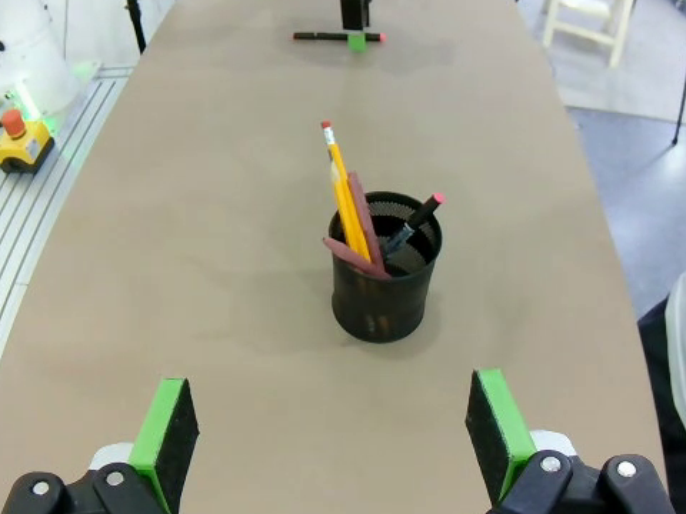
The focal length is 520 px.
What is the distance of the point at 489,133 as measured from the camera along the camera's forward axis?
59.6 cm

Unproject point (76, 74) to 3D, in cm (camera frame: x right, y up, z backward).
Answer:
(-52.1, 35.6, -88.1)

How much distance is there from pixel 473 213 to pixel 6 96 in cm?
81.3

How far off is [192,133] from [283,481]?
16.48 inches

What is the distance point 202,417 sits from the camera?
1.289 ft

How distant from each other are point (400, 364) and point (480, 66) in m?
0.466

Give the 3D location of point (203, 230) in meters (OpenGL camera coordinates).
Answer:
(-0.140, 0.026, -0.508)

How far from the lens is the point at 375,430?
1.279 feet

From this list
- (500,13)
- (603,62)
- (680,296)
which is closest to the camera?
(680,296)

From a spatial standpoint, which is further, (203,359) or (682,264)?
(682,264)

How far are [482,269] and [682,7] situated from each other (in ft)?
13.096

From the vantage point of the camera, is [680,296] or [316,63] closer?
[680,296]

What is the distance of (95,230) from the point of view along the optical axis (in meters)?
0.508

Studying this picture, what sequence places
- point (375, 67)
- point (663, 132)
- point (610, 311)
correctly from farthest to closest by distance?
1. point (663, 132)
2. point (375, 67)
3. point (610, 311)

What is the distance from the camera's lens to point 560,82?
2.311 meters

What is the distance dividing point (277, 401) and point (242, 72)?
465 millimetres

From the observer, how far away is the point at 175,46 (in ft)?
2.356

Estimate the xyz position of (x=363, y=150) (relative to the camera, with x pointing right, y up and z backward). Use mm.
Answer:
(24, 119, -575)

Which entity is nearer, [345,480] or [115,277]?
[345,480]

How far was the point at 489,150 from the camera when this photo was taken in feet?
1.897

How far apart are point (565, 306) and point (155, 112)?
53.5cm

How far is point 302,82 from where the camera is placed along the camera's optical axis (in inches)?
25.76

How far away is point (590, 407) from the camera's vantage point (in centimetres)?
39.4
